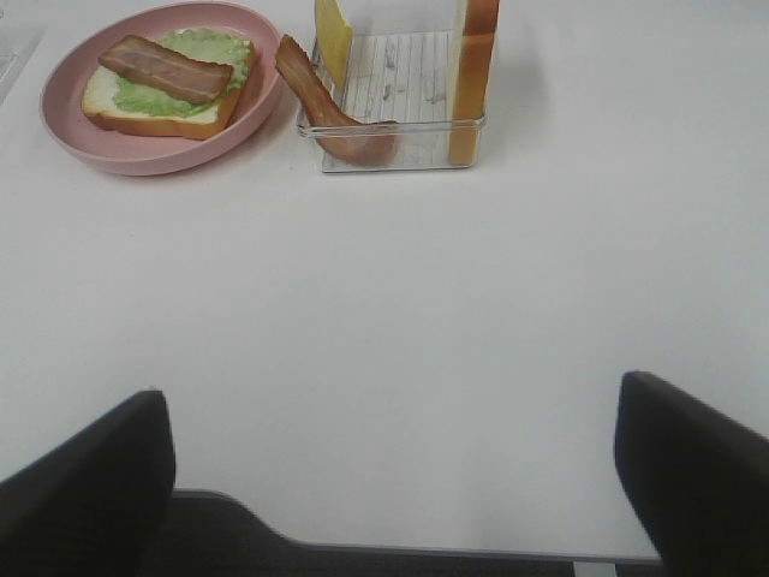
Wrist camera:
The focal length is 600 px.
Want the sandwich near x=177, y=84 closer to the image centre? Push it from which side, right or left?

left

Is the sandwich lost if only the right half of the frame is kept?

yes

